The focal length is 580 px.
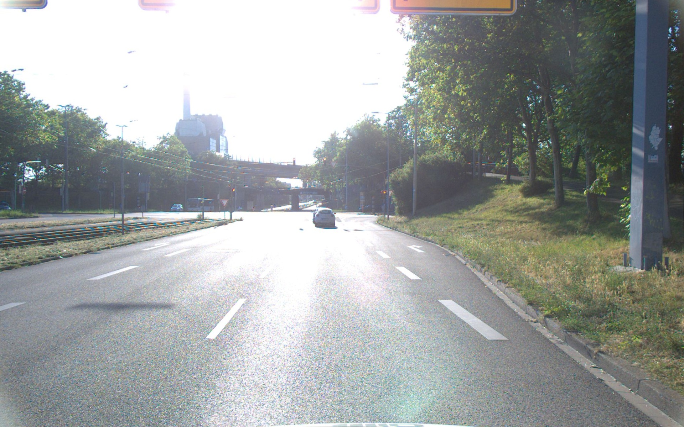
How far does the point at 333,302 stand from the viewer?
9456 millimetres

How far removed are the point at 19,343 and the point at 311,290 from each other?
5290 mm

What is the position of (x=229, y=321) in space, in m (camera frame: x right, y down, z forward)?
(-1.59, 1.44, 7.77)

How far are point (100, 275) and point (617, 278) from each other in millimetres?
10769

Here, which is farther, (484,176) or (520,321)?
(484,176)

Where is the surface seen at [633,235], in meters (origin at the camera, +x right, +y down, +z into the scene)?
(5.76, 0.50, 11.58)

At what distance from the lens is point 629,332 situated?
21.2ft

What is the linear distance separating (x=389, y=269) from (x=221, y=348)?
8.78 metres

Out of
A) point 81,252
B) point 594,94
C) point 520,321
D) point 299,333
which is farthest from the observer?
point 81,252

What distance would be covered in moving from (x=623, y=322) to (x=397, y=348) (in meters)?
2.76

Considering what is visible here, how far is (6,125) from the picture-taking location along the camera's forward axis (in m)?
71.9

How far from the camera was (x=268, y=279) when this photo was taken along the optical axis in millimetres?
12270

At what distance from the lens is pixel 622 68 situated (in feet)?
46.2

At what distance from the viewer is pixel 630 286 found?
30.5 feet

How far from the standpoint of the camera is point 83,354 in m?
5.94

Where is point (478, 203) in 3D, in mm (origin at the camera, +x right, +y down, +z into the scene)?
(10840, -552, 47469)

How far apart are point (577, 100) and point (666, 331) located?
934 cm

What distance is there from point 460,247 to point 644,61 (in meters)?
10.9

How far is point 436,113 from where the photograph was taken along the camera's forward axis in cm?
3974

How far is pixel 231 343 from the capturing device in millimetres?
6530

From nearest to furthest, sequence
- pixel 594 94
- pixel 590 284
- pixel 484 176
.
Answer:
1. pixel 590 284
2. pixel 594 94
3. pixel 484 176

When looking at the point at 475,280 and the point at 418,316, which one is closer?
the point at 418,316

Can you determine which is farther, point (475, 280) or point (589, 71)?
point (589, 71)
